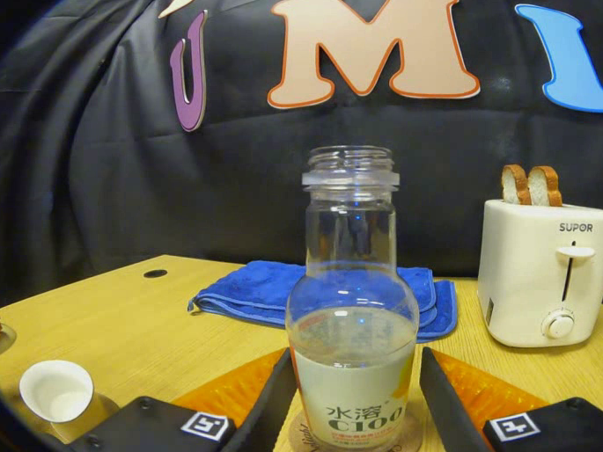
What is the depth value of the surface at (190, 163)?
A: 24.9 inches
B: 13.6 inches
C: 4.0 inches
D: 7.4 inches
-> A
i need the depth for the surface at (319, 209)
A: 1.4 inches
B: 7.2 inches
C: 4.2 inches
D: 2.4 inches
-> C
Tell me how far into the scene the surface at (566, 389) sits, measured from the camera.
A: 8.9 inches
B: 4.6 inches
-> B
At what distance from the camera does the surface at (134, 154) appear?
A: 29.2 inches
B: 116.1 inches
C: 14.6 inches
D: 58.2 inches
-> A
